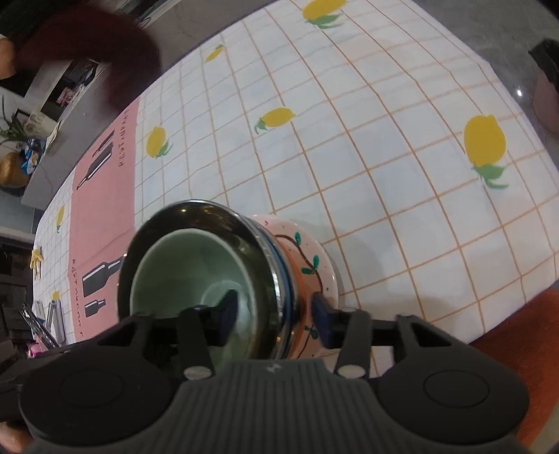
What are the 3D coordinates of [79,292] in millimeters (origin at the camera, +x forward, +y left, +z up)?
(407, 396, -114)

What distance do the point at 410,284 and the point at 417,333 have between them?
128 millimetres

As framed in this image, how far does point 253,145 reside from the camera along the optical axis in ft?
0.928

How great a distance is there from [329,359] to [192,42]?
5.045 ft

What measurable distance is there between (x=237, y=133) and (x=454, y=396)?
314 millimetres

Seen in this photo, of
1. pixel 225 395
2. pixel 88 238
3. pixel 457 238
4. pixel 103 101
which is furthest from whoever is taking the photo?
pixel 103 101

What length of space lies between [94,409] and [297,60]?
369mm

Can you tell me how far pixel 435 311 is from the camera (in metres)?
0.174

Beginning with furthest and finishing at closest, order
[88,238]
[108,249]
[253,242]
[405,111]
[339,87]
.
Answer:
[88,238]
[108,249]
[339,87]
[405,111]
[253,242]

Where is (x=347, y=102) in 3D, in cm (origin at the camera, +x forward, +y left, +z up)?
(24.4, -7.5, 14.1)

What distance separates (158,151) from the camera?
36.0 centimetres

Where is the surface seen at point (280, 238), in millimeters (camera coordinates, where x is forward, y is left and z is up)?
(220, -3, -3)

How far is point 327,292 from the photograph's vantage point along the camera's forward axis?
194 mm

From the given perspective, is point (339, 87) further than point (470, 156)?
Yes

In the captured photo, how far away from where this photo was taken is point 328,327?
0.311 ft

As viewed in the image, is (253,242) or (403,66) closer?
(253,242)

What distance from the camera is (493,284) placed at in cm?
15.6

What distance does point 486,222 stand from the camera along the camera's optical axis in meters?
0.168

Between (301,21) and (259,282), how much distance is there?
394 millimetres

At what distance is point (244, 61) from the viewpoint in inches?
12.80

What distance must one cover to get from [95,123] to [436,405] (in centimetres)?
190.6

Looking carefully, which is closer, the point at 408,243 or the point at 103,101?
the point at 408,243

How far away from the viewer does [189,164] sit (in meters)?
0.322
